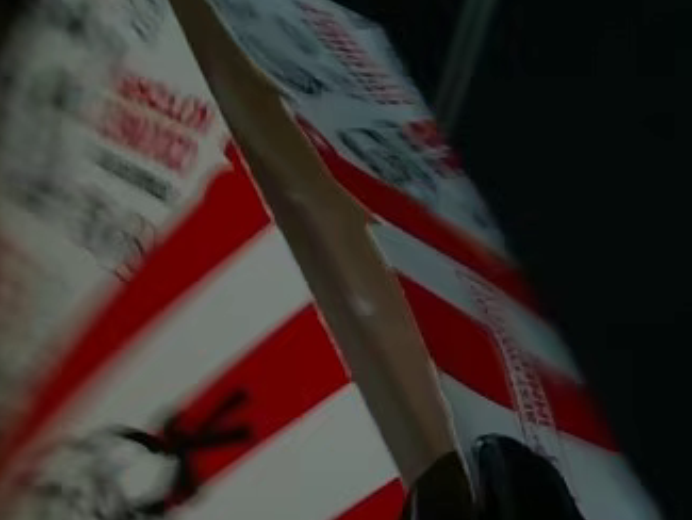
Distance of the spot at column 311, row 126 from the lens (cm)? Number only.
15.2
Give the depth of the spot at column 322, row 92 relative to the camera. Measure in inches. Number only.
6.6
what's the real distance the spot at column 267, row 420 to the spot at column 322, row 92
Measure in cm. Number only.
6.9
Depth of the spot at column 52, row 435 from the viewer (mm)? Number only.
163
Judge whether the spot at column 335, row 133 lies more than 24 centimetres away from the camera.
No
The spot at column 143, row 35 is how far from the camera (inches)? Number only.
6.7
